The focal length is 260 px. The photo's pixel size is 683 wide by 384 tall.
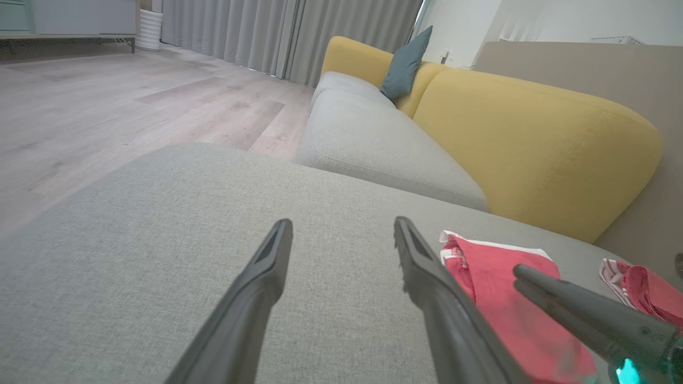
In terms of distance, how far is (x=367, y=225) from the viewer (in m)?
0.35

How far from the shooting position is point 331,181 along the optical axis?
0.46 m

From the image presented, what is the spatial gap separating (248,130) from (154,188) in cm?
136.1

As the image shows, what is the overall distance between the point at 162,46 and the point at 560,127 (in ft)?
12.97

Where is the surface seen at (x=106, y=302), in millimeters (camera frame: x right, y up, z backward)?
(-174, -73, -185)

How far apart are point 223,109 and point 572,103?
1798 millimetres

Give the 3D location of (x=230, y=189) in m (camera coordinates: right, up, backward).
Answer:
(-0.146, 0.019, -0.344)

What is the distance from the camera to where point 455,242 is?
0.890ft

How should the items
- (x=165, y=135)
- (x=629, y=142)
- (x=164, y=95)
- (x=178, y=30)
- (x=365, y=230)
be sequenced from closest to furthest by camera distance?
(x=365, y=230)
(x=629, y=142)
(x=165, y=135)
(x=164, y=95)
(x=178, y=30)

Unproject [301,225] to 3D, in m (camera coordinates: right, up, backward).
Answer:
(-0.048, -0.026, -0.312)

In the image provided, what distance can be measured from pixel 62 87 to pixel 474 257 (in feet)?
6.71

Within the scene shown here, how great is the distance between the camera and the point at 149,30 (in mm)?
2528

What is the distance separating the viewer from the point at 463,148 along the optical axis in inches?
40.11

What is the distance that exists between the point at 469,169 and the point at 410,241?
97.0 centimetres

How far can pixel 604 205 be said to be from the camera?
2.200 ft

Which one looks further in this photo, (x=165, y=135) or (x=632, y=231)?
(x=165, y=135)

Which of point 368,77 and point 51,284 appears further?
point 368,77

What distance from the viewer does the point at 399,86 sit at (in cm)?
182.0

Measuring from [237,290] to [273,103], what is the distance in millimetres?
2417

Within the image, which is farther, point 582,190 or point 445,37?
point 445,37

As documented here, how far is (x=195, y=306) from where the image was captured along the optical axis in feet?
0.66

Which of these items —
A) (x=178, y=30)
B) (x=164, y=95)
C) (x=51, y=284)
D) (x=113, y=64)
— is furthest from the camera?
(x=178, y=30)

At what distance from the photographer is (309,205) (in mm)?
356
